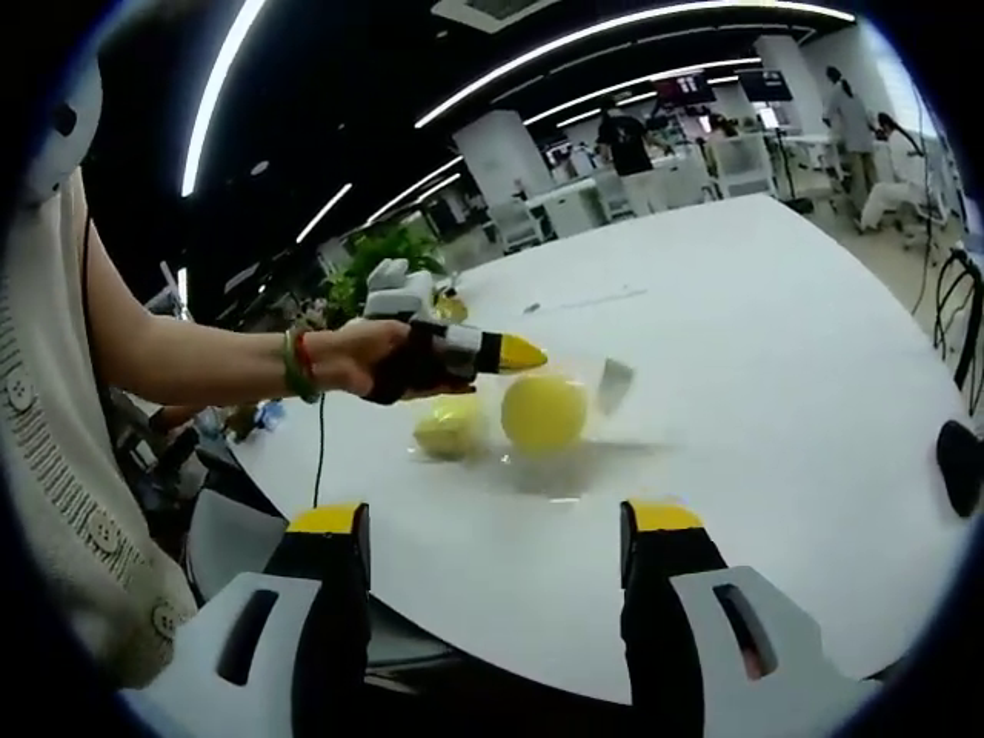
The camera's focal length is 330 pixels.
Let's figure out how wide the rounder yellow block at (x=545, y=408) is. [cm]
8.3cm
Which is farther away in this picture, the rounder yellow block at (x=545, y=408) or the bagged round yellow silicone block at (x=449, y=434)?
The bagged round yellow silicone block
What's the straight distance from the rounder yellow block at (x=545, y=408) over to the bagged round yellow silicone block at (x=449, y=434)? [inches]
5.7in
